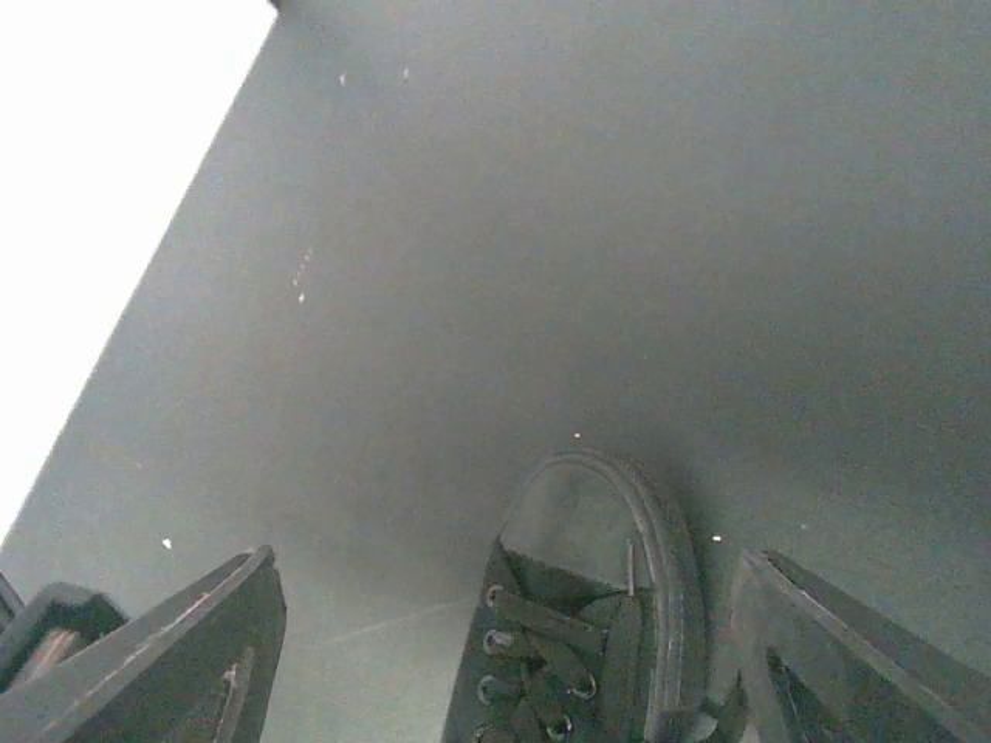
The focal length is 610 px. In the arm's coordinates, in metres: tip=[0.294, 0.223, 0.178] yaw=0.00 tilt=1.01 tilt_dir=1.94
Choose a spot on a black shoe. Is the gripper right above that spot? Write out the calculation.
Black shoe: pixel (582, 653)
Spot straight below the gripper: (728, 634)
Error right in the picture ≈ -0.043 m
Error up in the picture ≈ -0.007 m
Picture right, in the arm's axes = (cos(yaw), sin(yaw)) = (cos(0.00), sin(0.00)) = (1.000, 0.000)
Picture up, in the arm's axes = (-sin(yaw), cos(yaw)) = (0.000, 1.000)
Move = error right * picture right + error up * picture up = -0.043 * (1.000, 0.000) + (-0.007) * (0.000, 1.000) = (-0.043, -0.007) m
Goal = tip + move = (0.294, 0.223) + (-0.043, -0.007) = (0.251, 0.216) m
Distance to move = sqrt((-0.043)^2 + (-0.007)^2) = 0.044 m
Lined up (within 0.02 m)? 0.044 >= 0.02, so no
